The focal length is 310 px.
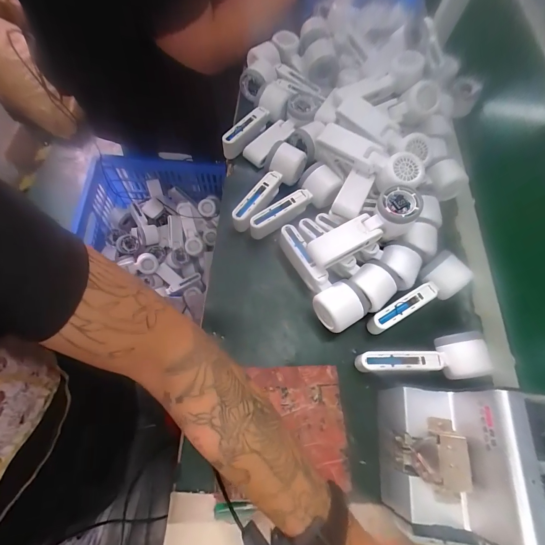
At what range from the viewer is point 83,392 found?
374 millimetres

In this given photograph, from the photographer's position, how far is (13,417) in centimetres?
22.4

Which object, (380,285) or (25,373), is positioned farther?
(380,285)

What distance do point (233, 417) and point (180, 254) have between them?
702mm

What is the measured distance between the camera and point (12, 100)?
1.265m

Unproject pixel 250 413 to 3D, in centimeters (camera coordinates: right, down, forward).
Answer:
(-1.9, 12.3, 26.7)

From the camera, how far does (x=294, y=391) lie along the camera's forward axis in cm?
35.6

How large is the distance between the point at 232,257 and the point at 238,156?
177mm

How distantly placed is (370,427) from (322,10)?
76.5 centimetres

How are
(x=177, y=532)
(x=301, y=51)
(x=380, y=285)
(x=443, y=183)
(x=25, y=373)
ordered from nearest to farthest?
(x=25, y=373), (x=177, y=532), (x=380, y=285), (x=443, y=183), (x=301, y=51)

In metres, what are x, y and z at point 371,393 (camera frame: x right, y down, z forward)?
(0.129, 0.158, 0.398)

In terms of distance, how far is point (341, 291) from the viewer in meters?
0.397

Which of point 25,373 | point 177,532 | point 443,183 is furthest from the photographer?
point 443,183

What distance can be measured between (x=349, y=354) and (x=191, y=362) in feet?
0.801

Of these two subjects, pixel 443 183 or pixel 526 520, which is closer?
pixel 526 520

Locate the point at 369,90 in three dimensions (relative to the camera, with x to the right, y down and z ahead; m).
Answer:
(0.153, -0.289, 0.485)

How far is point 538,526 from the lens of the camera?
0.233 meters

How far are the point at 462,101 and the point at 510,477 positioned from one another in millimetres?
624

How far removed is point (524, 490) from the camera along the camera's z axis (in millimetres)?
245

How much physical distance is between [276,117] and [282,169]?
11.4 cm

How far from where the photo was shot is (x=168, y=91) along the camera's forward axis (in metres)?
0.807

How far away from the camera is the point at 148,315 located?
24.8 cm

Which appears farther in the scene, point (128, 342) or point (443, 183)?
point (443, 183)
